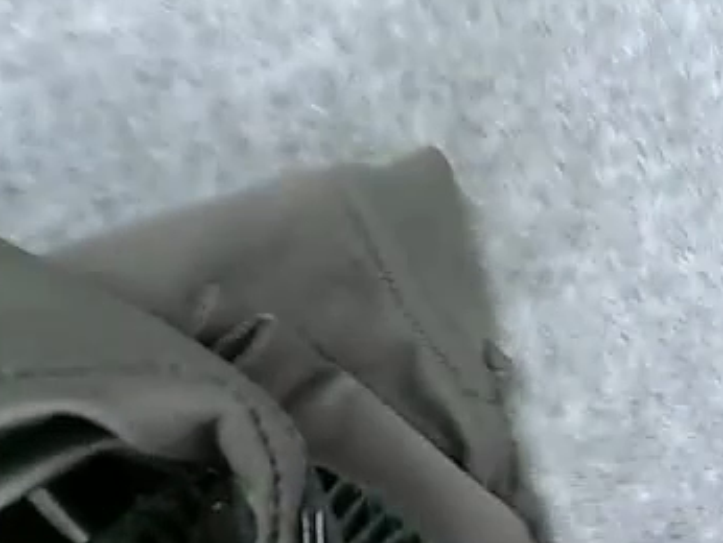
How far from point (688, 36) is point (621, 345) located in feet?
0.301

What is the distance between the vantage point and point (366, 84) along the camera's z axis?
251 millimetres

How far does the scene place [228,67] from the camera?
24.1 centimetres

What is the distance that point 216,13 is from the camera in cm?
24.3

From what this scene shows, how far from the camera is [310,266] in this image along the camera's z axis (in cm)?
20.4

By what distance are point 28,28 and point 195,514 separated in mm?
158

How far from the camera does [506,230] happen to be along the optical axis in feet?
0.829

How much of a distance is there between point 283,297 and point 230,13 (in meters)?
0.085

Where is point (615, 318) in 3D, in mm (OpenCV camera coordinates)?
(67, 13, 256)

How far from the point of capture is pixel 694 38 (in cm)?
27.8

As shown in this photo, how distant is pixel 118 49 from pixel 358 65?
61 mm

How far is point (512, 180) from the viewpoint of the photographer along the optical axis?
256 mm

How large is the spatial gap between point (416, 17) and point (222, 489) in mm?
170

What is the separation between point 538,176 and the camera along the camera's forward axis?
25.8cm

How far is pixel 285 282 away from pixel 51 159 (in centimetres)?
7.0

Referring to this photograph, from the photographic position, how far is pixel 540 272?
0.829 ft

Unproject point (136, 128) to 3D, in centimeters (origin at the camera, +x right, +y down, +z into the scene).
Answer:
(-5.5, -3.5, 23.3)

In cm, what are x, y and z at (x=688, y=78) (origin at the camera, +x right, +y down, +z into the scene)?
(9.1, -5.4, 27.5)
